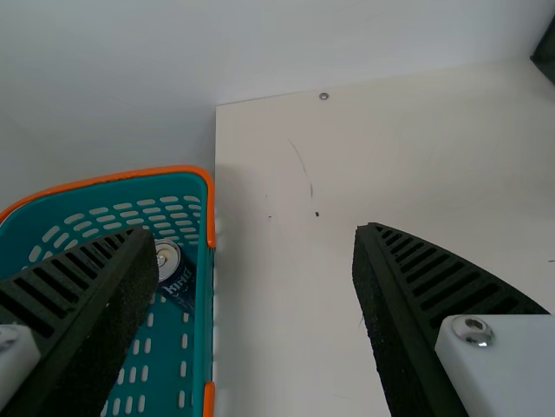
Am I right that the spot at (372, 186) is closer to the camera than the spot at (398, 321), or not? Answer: No.
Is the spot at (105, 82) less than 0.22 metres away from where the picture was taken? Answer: No.
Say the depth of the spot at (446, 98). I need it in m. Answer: 0.482
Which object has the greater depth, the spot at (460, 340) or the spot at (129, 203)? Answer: spot at (129, 203)
